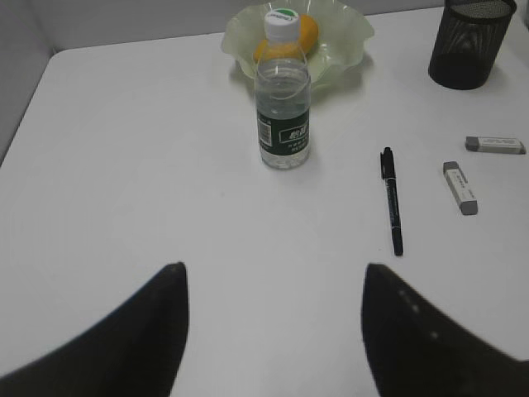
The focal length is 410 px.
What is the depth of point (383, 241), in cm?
40.4
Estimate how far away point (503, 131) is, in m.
0.49
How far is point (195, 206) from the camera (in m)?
0.45
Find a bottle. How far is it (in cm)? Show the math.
Pixel: (283, 78)
Edge pixels: (255, 88), (309, 88)
Span in the image = 309 - 255 = 54 px
Physical span ≈ 5.4 cm
Distance from the camera = focal length · physical span / span in the image = 410 · 5.4 / 54 = 41.0 cm
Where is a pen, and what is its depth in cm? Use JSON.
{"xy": [386, 157], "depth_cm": 46.9}
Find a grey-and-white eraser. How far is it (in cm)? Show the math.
Pixel: (456, 179)
Edge pixels: (448, 162), (473, 215)
Span in the image = √((473 - 448)² + (215 - 162)²) = 59 px
Physical span ≈ 6.5 cm
Distance from the camera = focal length · physical span / span in the image = 410 · 6.5 / 59 = 45.2 cm
